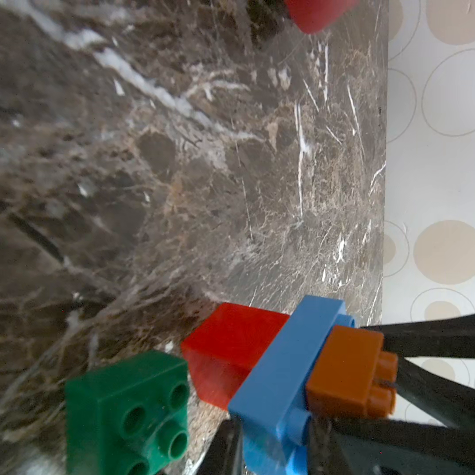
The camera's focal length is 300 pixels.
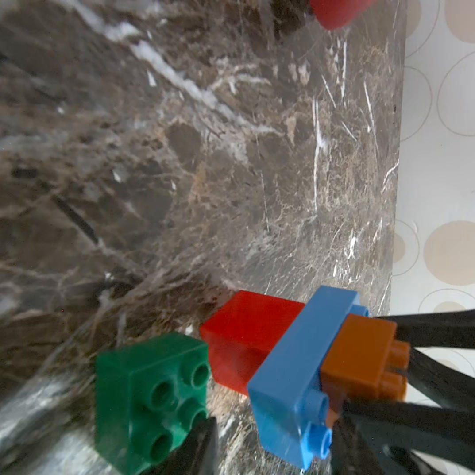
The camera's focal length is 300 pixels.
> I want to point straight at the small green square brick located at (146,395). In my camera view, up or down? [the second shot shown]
up
